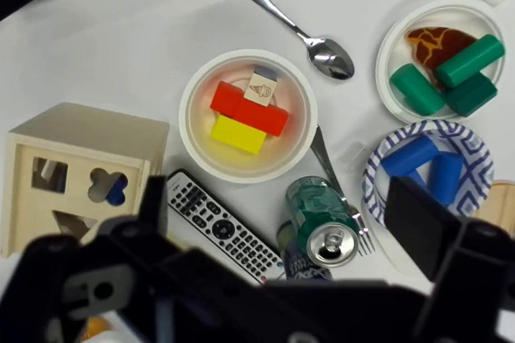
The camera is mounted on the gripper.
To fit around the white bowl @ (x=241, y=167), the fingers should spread 15.8 centimetres.
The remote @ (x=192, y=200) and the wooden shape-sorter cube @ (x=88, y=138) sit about 18.4 centimetres from each other.
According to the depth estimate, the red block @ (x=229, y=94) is 47.6 centimetres from the camera.
